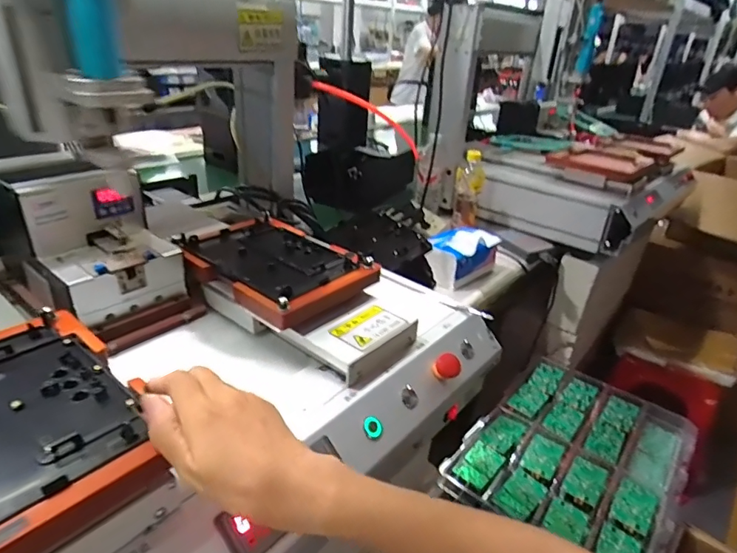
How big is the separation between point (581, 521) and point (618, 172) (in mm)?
704

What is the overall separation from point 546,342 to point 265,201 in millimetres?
824

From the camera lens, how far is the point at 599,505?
82.0cm

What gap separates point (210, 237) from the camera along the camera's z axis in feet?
2.050

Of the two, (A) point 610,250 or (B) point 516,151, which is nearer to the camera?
(A) point 610,250

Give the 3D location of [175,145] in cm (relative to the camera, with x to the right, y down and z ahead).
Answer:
(-68.9, -46.8, 174.3)

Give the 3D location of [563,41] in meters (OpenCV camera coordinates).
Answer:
(0.470, -0.567, 1.170)

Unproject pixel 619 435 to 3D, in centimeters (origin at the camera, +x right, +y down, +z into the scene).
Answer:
(49.9, 31.7, 95.6)

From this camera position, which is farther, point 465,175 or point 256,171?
point 465,175

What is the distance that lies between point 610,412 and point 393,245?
60.1cm

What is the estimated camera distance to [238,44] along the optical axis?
64.6cm

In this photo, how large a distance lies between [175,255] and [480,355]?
1.248 feet

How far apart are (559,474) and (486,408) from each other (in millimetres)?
407

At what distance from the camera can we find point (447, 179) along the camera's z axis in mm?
1220

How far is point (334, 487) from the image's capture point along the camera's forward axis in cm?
31.2

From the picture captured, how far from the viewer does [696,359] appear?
127.5 centimetres

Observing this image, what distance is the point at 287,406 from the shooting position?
0.482 m

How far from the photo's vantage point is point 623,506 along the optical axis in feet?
2.693

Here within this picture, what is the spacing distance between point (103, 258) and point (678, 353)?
1.381m

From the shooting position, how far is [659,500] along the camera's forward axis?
32.70 inches

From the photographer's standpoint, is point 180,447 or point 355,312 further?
point 355,312

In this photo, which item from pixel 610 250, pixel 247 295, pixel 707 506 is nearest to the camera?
pixel 247 295

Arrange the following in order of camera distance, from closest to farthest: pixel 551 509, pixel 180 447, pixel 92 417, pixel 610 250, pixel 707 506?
pixel 180 447, pixel 92 417, pixel 551 509, pixel 610 250, pixel 707 506
